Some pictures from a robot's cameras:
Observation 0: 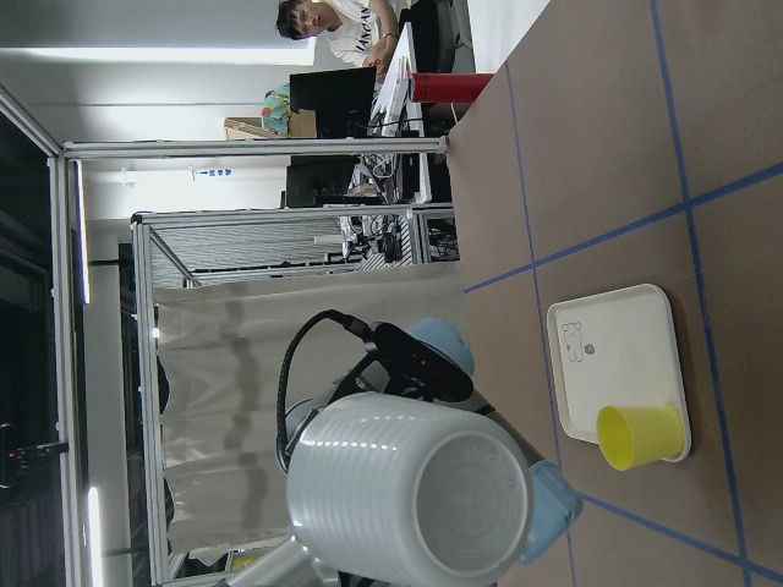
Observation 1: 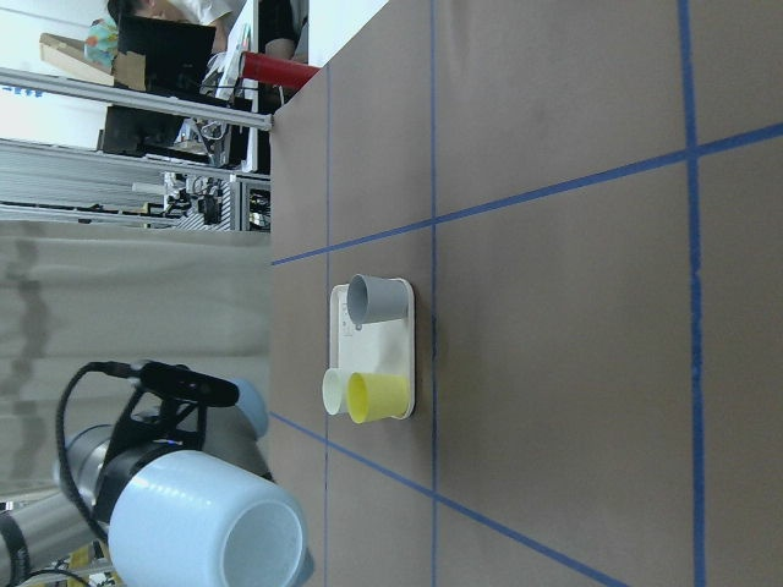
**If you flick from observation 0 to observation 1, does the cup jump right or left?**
left

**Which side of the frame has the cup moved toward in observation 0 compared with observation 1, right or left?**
right

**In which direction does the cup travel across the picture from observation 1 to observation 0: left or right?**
right

